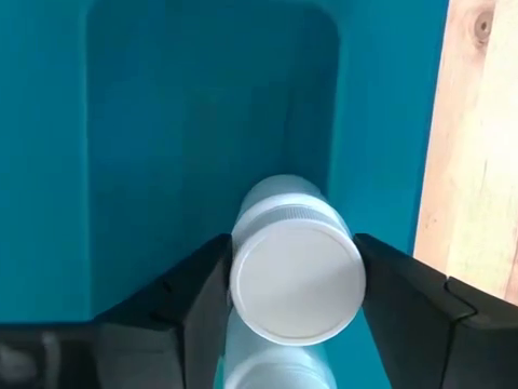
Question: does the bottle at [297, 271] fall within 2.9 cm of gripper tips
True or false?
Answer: True

